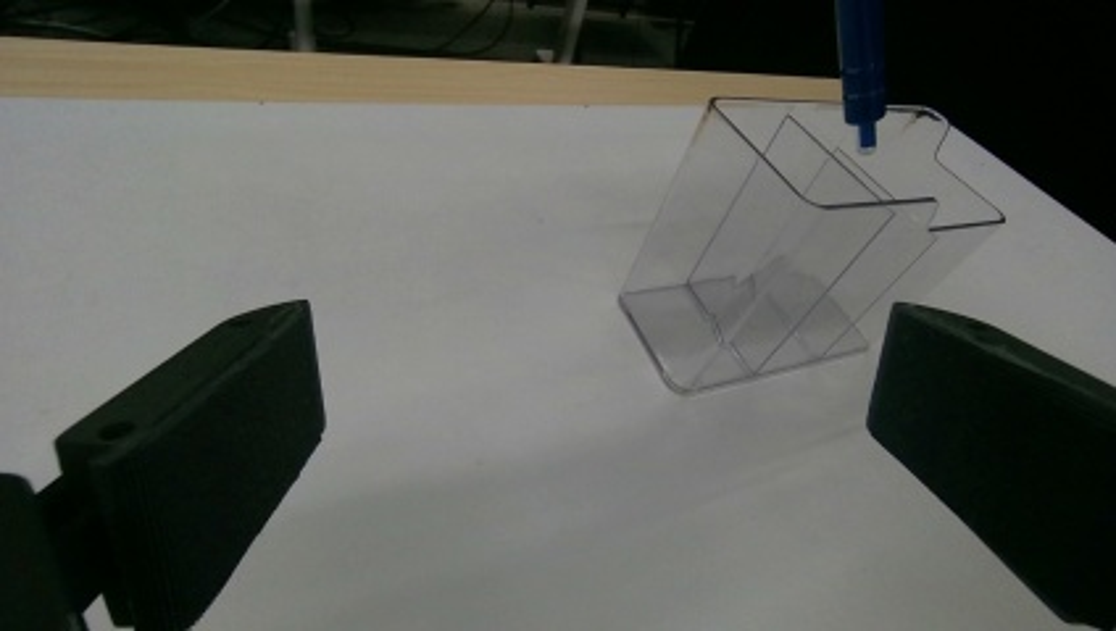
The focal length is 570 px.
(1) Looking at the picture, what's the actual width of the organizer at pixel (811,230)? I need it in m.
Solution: 0.16 metres
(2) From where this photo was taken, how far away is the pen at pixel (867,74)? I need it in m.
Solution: 0.17 metres
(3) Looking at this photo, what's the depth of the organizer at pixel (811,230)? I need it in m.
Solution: 0.17 metres
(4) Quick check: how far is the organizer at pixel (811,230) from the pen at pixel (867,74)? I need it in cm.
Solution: 5 centimetres
